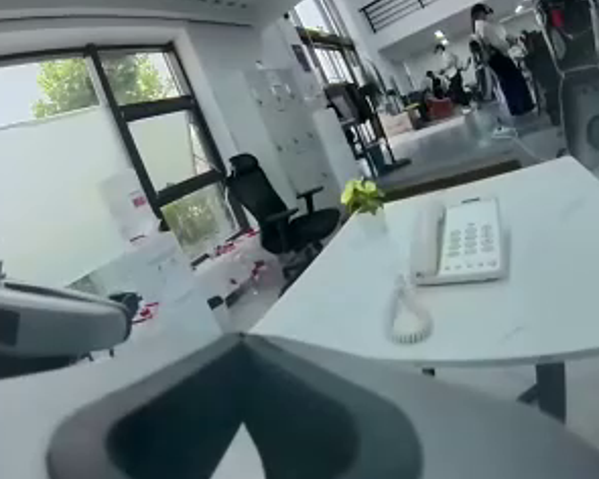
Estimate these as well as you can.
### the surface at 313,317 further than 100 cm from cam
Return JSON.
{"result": false}

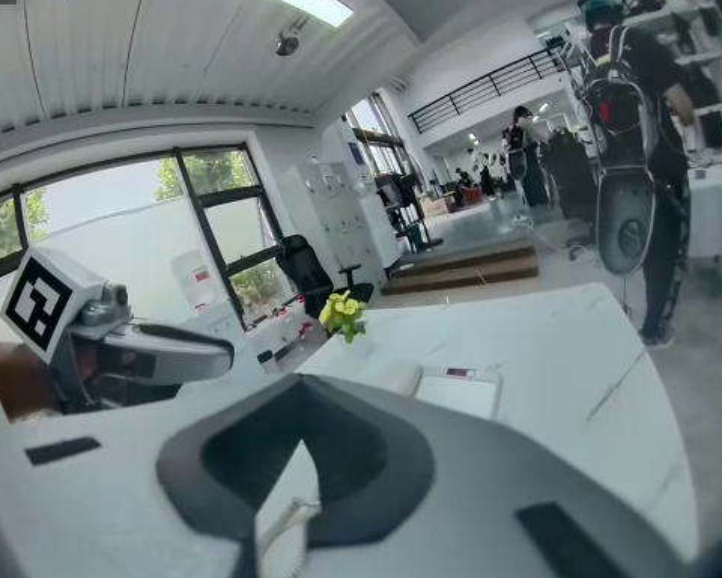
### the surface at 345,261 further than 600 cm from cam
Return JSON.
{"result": false}

